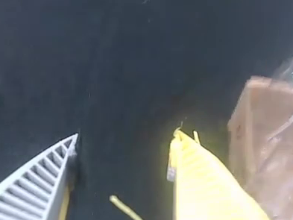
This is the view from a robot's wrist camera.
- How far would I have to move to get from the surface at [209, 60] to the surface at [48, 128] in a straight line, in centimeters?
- 18.1 cm.
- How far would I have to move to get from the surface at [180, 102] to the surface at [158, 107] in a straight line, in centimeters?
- 2.3 cm.
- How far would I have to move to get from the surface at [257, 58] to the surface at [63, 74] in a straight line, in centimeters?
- 20.7 cm.
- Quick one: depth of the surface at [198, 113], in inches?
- 12.6 in.
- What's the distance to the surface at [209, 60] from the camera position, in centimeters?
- 36.2 cm.
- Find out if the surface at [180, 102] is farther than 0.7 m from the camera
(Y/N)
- N.
